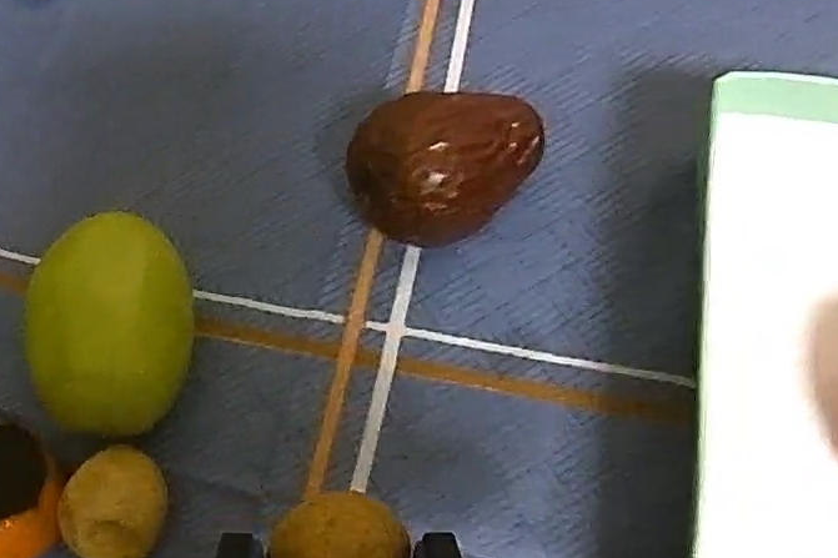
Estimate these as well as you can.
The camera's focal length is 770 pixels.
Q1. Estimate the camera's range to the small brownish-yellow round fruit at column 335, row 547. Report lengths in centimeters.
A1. Around 11.1 cm.

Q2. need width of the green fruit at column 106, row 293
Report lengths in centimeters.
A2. It measures about 3.6 cm.

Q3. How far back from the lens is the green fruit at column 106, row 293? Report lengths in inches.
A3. I'd estimate 6.0 in.

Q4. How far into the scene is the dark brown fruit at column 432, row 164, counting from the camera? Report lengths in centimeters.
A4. Close to 14.6 cm.

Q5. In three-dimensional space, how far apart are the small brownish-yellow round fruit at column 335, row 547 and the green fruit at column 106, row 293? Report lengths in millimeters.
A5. It's about 74 mm.

